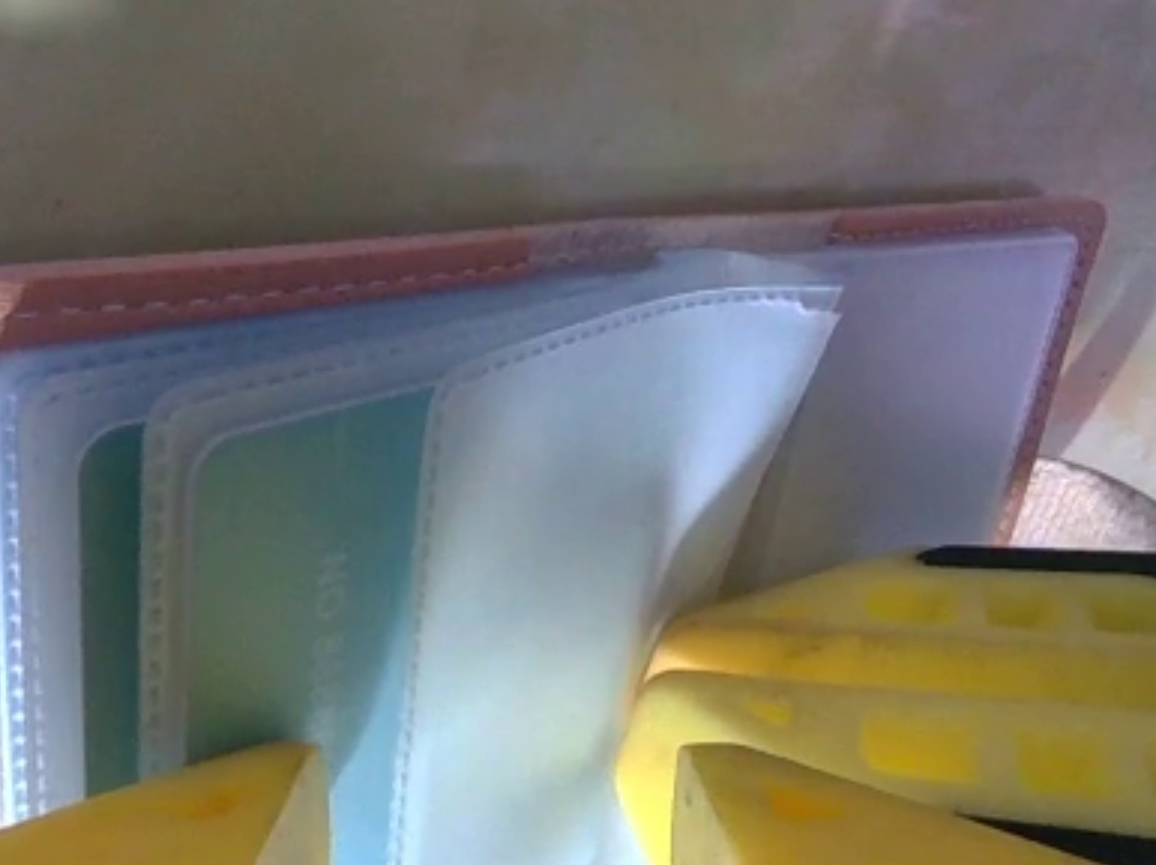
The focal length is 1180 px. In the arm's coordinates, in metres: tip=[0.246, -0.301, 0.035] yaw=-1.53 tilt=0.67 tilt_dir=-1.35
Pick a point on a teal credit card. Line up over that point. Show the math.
Teal credit card: pixel (291, 558)
Going straight down, the gripper lands at: (430, 668)
Offset right in the image ≈ -0.012 m
Offset up in the image ≈ 0.016 m
Image right, in the arm's axes = (cos(yaw), sin(yaw)) = (cos(-1.53), sin(-1.53)) = (0.041, -0.999)
Image up, in the arm's axes = (-sin(yaw), cos(yaw)) = (0.999, 0.041)
Move = offset right · image right + offset up · image up = -0.012 · (0.041, -0.999) + 0.016 · (0.999, 0.041) = (0.015, 0.013) m
New position = tip + move = (0.246, -0.301) + (0.015, 0.013) = (0.261, -0.288) m
Length of the move = √(0.015² + 0.013²) = 0.01985 m
Lined up before the move (within 0.02 m)? 0.01985 < 0.02, so yes
